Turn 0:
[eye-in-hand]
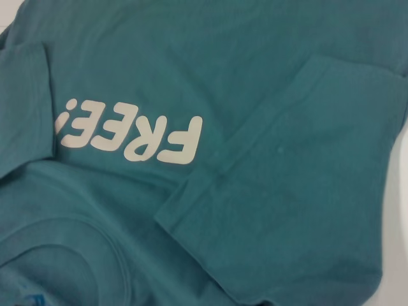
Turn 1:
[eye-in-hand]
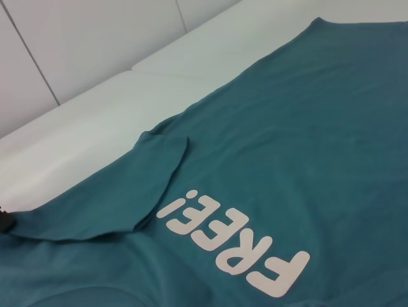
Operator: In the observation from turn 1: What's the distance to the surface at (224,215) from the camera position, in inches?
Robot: Estimated at 14.7 in.
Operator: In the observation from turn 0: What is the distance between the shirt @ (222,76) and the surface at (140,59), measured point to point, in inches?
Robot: Looks like 4.0 in.
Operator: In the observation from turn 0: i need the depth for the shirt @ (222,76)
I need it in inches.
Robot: Roughly 13.9 in.
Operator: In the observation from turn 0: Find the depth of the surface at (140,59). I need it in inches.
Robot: The depth is 16.0 in.
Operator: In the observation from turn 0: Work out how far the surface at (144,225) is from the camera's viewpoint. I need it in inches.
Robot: Close to 12.2 in.
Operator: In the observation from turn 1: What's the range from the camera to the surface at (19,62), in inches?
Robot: I'd say 31.2 in.
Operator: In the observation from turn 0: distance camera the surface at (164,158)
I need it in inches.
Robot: 13.2 in from the camera.
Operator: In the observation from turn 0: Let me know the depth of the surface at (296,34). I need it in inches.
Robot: Estimated at 13.5 in.
